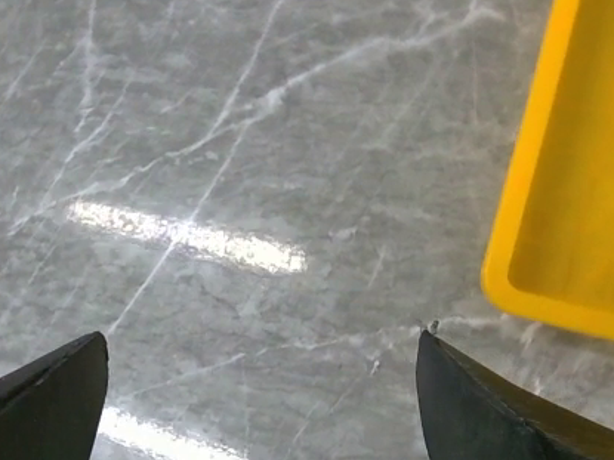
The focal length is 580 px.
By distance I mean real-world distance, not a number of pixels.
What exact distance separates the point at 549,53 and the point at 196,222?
0.229 metres

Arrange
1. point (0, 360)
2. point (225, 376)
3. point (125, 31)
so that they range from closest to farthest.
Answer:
point (225, 376) → point (0, 360) → point (125, 31)

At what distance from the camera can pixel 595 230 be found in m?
0.339

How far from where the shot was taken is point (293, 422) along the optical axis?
35.1 cm

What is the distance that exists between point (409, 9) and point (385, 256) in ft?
0.525

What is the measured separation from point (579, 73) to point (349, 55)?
13.8 centimetres

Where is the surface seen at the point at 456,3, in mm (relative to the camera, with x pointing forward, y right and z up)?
(381, 93, 141)

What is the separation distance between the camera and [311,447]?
346 mm

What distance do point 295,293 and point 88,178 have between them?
0.174m

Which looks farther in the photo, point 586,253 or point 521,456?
point 586,253

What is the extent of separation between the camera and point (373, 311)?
0.354 m

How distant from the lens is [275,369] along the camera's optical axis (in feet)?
1.178

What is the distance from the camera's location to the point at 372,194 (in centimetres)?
36.8

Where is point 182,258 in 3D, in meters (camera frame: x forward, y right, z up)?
(0.386, -0.083, -0.019)

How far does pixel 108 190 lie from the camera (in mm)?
407

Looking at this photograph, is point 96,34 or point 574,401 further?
point 96,34

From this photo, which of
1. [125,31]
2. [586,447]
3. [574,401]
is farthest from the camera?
[125,31]

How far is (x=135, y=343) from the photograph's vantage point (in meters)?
0.381

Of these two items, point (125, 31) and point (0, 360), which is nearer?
point (0, 360)

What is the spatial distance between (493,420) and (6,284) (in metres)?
0.402

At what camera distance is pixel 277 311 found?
36.6 cm

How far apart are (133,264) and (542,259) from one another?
0.849 ft

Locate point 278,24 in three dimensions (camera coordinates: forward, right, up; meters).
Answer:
(0.403, -0.019, 0.138)
